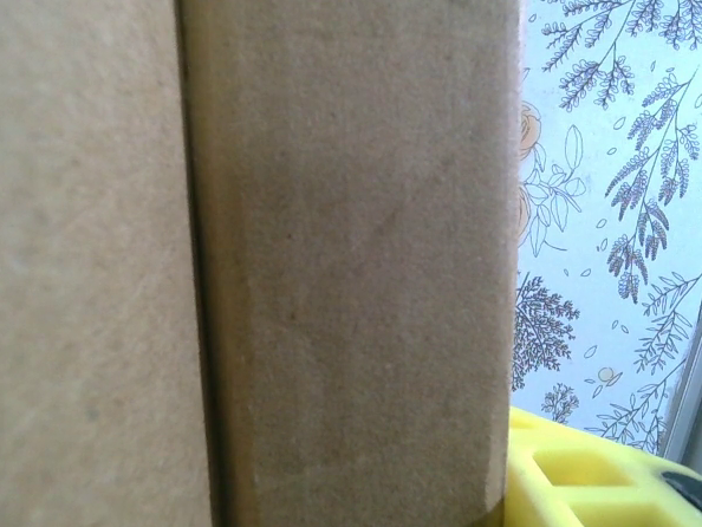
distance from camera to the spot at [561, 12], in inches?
That's 8.3 in.
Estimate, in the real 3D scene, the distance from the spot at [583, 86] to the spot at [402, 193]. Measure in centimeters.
Around 20.4 cm, point to point.
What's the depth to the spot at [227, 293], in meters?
That's 0.056 m.
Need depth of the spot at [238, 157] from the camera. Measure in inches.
About 2.1 in.
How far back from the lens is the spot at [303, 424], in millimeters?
It's about 57 mm away.
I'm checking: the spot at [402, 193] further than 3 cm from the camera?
Yes.
